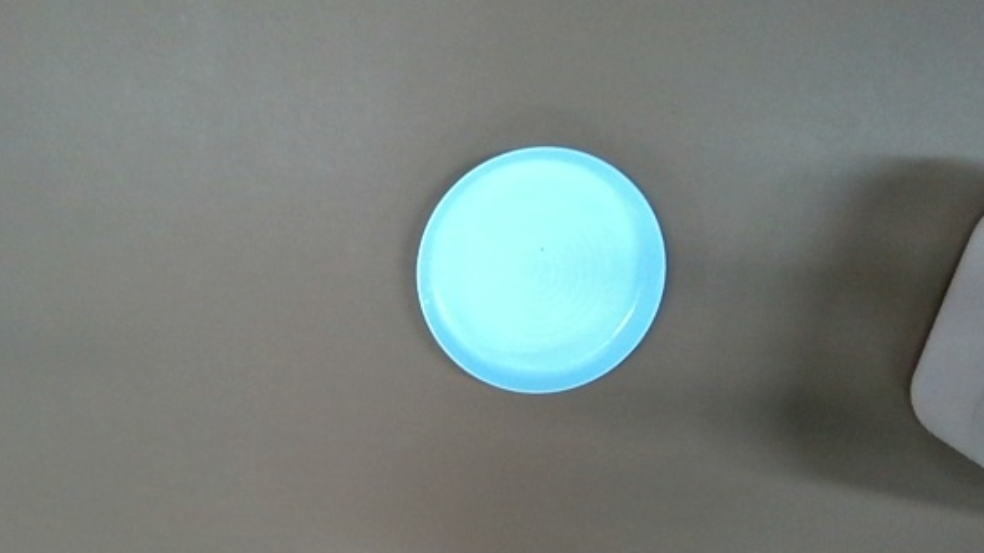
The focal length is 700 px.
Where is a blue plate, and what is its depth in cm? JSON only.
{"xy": [540, 253], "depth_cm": 53.6}
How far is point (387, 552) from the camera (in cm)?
62.1
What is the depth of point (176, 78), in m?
0.526
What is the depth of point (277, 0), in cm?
50.6
